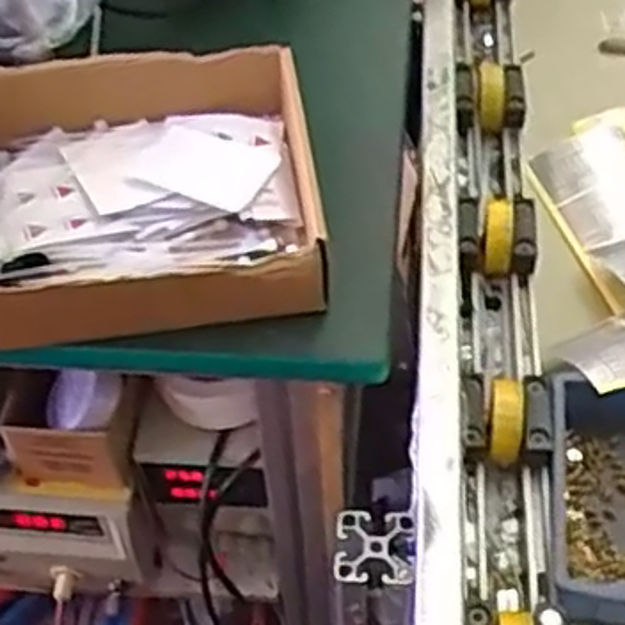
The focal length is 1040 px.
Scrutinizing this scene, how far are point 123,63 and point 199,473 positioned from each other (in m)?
0.309

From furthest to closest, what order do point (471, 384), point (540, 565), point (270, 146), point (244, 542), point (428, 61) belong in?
point (244, 542), point (428, 61), point (270, 146), point (471, 384), point (540, 565)

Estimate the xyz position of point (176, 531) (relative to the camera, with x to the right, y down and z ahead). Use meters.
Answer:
(-0.114, 0.184, 0.865)

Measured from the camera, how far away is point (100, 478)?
0.784 m

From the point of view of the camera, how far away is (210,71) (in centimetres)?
68.0

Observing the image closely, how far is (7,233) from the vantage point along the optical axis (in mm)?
618

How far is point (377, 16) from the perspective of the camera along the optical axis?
792 mm

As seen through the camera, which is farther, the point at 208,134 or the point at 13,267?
the point at 208,134

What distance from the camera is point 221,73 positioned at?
0.678 metres

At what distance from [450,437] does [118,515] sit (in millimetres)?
356

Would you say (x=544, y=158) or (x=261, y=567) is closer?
(x=544, y=158)

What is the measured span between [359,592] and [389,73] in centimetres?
43.7

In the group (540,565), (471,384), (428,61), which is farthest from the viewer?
(428,61)

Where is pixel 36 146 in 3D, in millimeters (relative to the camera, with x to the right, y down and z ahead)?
(-176, -104, 683)

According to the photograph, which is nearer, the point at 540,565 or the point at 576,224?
the point at 540,565

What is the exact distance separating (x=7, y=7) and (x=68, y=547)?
1.339ft

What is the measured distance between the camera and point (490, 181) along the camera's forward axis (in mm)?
778

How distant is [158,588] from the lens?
885 millimetres

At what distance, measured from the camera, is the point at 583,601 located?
1.697ft

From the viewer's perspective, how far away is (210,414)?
775 mm

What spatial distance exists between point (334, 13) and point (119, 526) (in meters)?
0.426

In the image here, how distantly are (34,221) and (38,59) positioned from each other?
0.110 metres

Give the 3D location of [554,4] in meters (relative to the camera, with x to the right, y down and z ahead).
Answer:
(0.215, -0.271, 0.950)
